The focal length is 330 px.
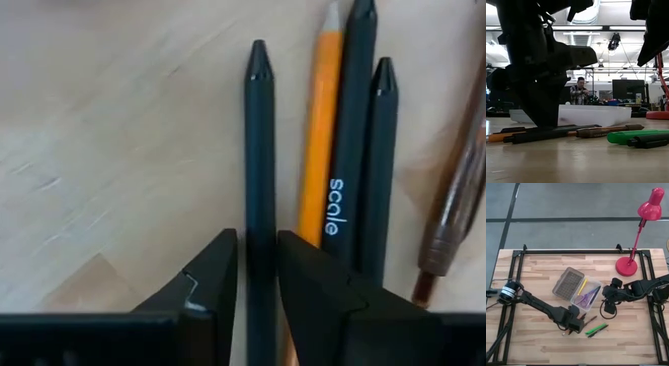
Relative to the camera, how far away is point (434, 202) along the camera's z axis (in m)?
0.119

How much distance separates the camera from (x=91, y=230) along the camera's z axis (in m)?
0.103

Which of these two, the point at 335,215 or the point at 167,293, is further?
the point at 335,215

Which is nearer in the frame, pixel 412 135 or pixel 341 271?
pixel 341 271

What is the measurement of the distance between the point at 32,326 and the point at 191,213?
7.4cm

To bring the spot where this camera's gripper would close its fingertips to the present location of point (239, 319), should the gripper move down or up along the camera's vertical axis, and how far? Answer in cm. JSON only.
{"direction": "down", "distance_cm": 2.6}

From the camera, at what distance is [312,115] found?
0.107m

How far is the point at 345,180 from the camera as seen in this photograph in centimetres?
10.7

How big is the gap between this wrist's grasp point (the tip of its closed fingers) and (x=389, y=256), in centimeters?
4.8

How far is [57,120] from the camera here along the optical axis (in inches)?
3.93

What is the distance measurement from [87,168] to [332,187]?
7.9 cm

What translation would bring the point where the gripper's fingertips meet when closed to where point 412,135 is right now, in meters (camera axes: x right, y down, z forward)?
(0.054, -0.037, 0.007)

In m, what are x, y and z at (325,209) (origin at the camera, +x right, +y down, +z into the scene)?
(0.027, 0.008, 0.108)

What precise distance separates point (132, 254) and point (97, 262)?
12 mm

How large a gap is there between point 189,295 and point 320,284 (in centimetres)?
2.7

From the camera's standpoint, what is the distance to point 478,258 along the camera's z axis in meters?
0.123

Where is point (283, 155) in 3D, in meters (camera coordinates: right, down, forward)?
(0.013, -0.009, 0.110)

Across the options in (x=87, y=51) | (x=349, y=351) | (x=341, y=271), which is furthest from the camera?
(x=87, y=51)

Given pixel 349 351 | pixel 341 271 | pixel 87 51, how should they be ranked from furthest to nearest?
pixel 87 51
pixel 341 271
pixel 349 351

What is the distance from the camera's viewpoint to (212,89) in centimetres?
10.6

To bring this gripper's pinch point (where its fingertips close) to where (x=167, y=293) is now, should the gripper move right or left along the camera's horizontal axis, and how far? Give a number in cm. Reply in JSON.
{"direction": "left", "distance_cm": 2.0}

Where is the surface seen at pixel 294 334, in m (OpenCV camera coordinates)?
(0.013, 0.039, 0.085)

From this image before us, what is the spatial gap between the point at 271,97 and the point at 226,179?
0.029 m

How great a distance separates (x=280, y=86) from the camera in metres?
0.109

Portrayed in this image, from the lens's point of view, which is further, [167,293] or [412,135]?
[412,135]

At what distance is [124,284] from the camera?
0.106 m

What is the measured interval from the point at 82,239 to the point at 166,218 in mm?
28
